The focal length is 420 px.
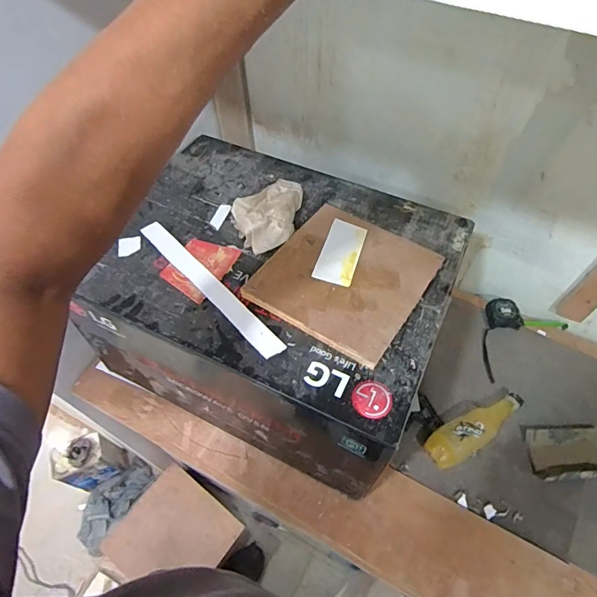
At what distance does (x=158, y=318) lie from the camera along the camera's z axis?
573mm

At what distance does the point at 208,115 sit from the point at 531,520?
1.00 metres

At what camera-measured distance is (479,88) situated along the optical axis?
64.8 cm

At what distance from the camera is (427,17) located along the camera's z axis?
1.978ft

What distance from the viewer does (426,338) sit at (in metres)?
0.56

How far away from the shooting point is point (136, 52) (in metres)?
0.22

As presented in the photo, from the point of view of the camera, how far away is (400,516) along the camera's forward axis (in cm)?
70.9

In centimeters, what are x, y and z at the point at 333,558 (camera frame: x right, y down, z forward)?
(11.5, 85.1, 136.8)

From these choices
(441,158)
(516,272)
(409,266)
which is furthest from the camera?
(516,272)

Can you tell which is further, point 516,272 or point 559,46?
point 516,272

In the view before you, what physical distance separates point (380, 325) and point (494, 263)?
1.621 ft

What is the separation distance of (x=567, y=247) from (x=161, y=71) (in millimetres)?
802

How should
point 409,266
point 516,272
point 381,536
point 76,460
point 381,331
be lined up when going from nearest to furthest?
point 381,331 → point 409,266 → point 381,536 → point 516,272 → point 76,460

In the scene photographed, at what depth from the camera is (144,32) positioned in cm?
21.6

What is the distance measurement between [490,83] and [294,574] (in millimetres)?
1453

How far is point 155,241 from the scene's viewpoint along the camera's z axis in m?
0.65

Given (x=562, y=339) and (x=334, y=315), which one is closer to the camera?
(x=334, y=315)

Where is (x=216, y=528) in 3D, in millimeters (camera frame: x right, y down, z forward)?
(-239, 668, 1214)

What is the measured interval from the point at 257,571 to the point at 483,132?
4.545 ft

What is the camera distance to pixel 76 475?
135.7 cm

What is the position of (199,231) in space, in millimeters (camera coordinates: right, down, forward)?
(-159, -107, 672)

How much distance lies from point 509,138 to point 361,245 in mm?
311

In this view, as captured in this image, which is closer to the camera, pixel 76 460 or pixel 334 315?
pixel 334 315
